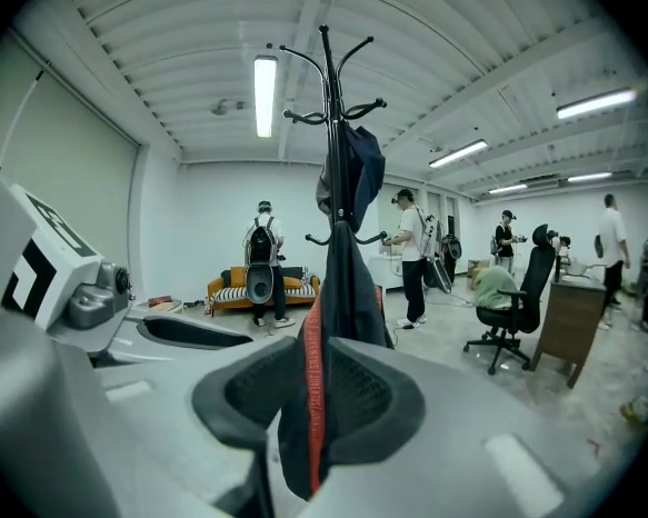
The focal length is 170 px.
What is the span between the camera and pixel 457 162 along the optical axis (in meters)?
2.88

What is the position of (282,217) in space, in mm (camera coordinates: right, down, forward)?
(-756, -772, 2977)

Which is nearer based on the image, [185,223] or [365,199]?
[365,199]

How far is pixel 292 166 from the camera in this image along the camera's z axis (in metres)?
2.97

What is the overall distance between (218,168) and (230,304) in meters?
2.46

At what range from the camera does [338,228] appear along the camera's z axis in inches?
10.30

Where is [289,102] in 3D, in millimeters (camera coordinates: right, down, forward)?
(-369, -1793, 1466)

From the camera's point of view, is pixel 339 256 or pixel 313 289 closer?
pixel 339 256

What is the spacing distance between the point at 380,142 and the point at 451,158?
1.30m

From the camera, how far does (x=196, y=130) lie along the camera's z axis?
1741 millimetres

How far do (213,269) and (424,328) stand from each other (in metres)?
3.41

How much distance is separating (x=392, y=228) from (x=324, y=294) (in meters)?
3.97

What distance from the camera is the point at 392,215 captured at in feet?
12.42

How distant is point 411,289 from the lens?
1904 mm

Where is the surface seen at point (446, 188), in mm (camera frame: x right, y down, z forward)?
(3490, -1966, 3988)

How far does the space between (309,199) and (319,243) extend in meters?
2.87

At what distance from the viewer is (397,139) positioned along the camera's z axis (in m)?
2.41

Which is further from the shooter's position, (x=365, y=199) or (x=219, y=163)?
(x=219, y=163)

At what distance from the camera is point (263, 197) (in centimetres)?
286.0

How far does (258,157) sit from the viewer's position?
8.612 feet

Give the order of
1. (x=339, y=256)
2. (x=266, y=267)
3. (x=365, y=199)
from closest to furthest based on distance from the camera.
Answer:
(x=339, y=256) < (x=365, y=199) < (x=266, y=267)

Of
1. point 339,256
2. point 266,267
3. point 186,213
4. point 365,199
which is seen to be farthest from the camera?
point 186,213

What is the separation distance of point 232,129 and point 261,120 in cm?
87.1
